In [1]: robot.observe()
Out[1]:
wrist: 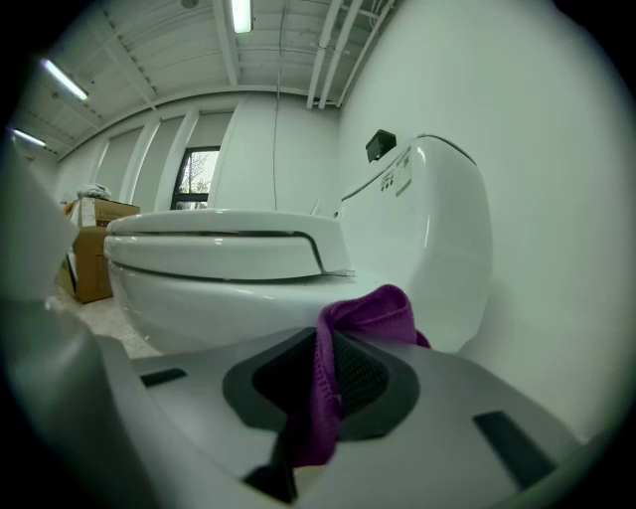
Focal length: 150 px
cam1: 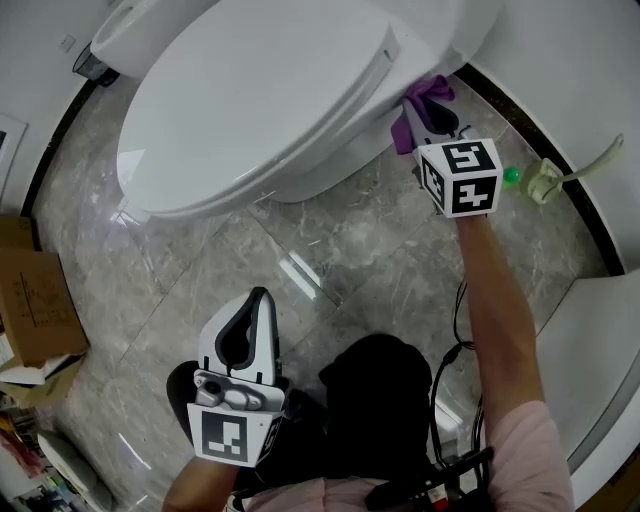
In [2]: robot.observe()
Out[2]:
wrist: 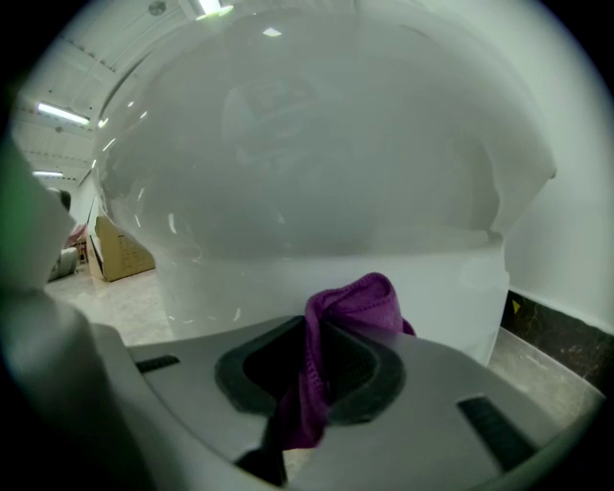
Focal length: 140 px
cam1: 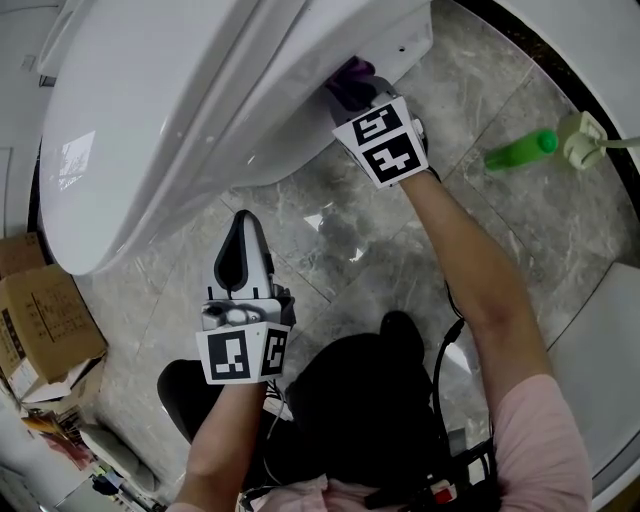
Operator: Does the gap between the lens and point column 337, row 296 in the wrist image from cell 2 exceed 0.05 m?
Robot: yes
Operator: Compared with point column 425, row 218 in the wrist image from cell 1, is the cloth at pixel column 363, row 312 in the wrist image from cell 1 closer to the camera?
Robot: yes
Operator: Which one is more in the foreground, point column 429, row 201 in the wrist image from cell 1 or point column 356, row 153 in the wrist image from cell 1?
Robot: Point column 429, row 201 in the wrist image from cell 1, I think.
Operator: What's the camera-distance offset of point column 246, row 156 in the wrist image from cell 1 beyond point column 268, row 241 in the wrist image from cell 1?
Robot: About 1.456 m further away.
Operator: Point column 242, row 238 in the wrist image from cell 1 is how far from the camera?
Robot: 0.120 m, roughly.
